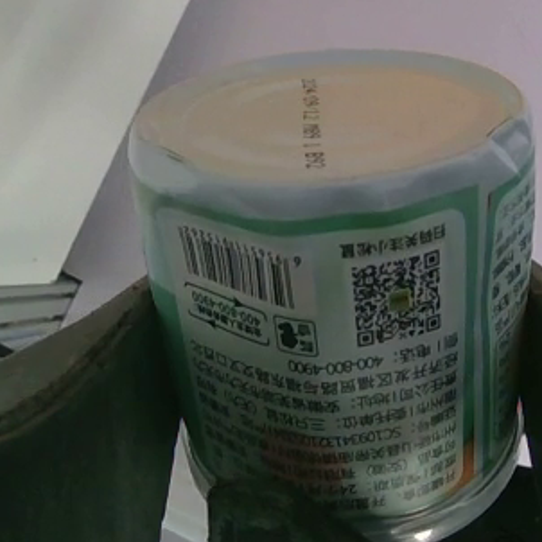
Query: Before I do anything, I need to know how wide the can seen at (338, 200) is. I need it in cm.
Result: 5.9 cm
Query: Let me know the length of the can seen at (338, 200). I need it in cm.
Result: 8.3 cm
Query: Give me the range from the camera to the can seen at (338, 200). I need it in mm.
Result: 88 mm
